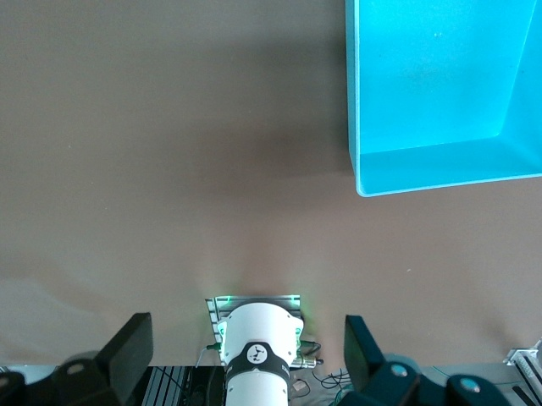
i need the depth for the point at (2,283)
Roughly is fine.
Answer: It's 667 mm away.
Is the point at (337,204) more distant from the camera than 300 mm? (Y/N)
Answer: Y.
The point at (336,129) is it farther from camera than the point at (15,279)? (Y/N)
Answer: N.
